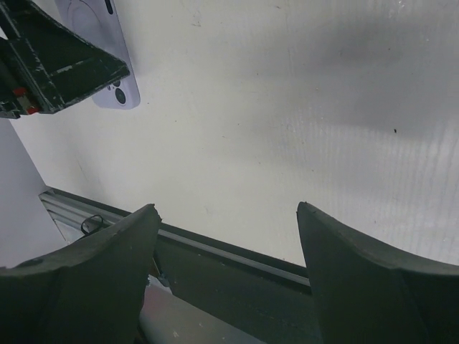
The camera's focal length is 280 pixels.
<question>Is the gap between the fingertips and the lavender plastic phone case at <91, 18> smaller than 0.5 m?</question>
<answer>yes</answer>
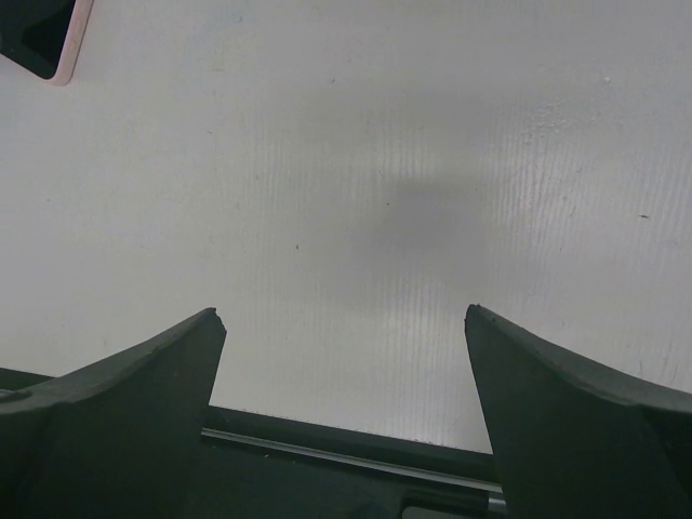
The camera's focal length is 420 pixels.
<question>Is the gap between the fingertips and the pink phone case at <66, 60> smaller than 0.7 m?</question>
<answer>yes</answer>
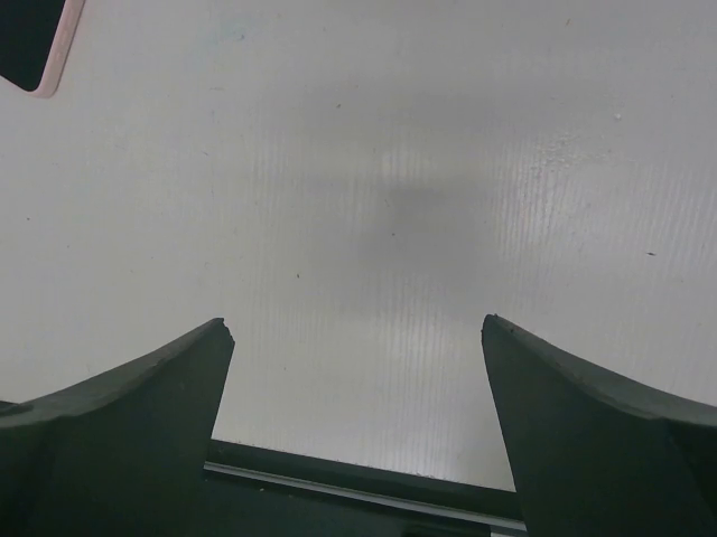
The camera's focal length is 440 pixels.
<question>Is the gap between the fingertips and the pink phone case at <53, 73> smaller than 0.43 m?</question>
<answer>yes</answer>
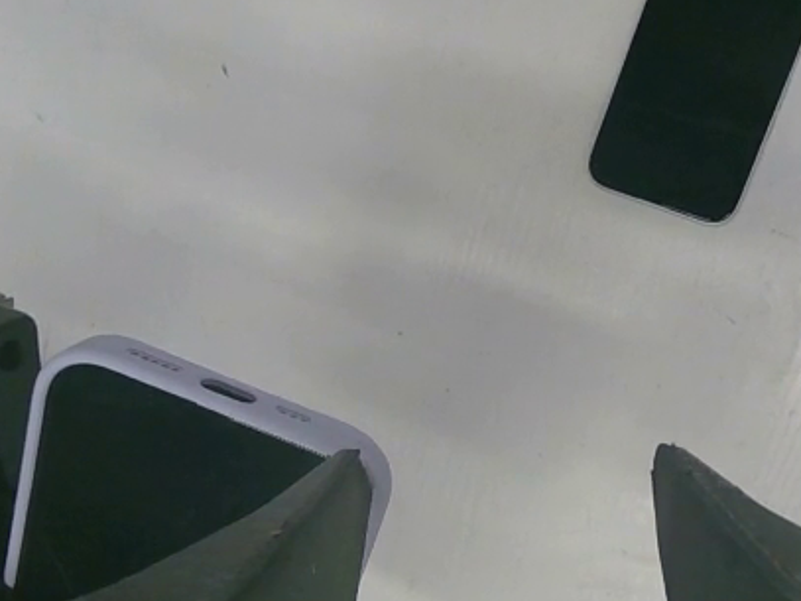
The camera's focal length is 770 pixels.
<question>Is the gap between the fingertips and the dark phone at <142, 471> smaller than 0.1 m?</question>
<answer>yes</answer>
